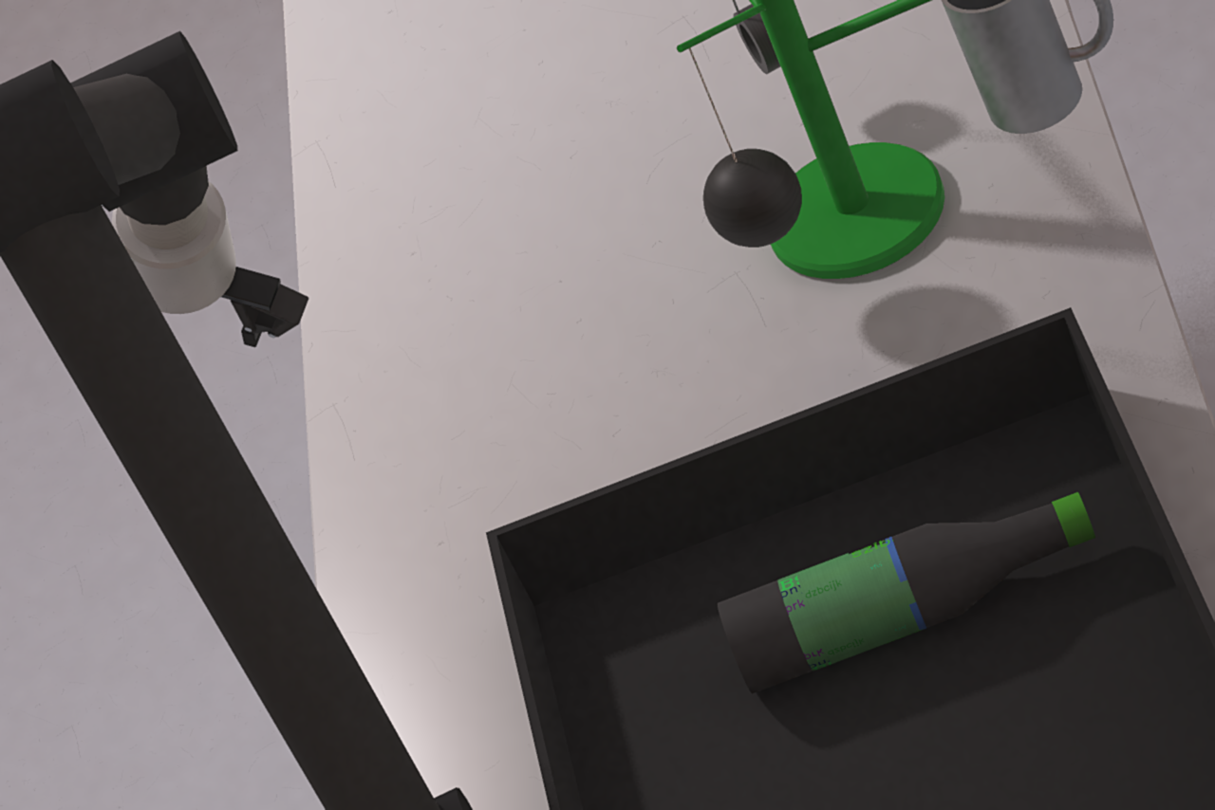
> Which sits in front relative to the camera, the spot at (236, 230) or the ball at (752, 197)?
Of the spot at (236, 230) and the ball at (752, 197), the lower depth value goes to the ball at (752, 197).
> Compute the depth of the spot at (1077, 590) in camera coordinates.
Measured from the camera, the spot at (1077, 590) is 6.6 feet away.
> If I'm looking through this camera, how far away is the bottle at (887, 590)?
The image puts the bottle at (887, 590) at a depth of 6.6 feet.
